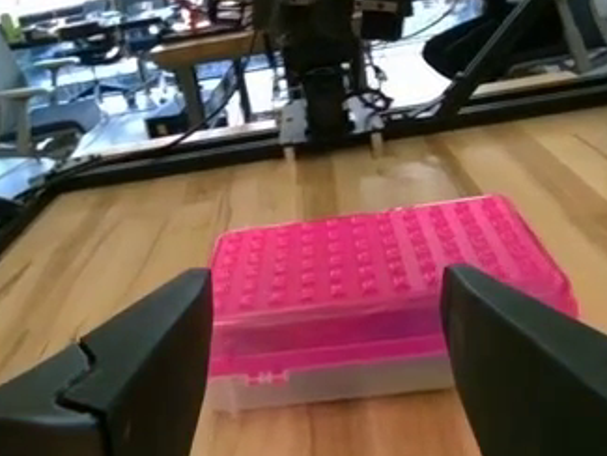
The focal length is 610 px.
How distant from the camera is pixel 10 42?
3501 mm

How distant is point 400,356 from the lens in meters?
0.330

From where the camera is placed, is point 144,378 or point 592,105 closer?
point 144,378

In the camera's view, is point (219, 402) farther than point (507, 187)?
No

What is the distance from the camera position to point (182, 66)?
1933mm

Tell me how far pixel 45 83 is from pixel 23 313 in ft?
10.933

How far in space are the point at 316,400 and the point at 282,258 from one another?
0.085 metres

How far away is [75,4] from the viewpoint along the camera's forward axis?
367.7 centimetres

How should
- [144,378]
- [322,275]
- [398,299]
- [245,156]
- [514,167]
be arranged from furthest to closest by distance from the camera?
[245,156] → [514,167] → [322,275] → [398,299] → [144,378]

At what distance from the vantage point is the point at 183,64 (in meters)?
1.899

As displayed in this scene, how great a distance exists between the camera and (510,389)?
0.084 m

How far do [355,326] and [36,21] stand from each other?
4.047 metres

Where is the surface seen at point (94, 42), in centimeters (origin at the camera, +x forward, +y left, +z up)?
(347.6, 124.5, 110.4)

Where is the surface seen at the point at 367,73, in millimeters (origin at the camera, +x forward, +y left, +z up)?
(752, -79, 193)

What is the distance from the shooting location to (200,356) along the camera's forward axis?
0.095 metres

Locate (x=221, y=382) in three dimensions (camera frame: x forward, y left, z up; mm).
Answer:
(345, 47, -86)

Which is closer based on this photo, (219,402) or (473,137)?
(219,402)

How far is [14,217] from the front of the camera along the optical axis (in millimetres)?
683

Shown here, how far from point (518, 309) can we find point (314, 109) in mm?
675

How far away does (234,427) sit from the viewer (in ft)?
1.135

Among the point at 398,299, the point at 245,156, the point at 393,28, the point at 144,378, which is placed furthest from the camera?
the point at 245,156

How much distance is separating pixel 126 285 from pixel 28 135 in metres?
2.896

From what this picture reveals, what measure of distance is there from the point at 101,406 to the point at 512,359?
0.053m
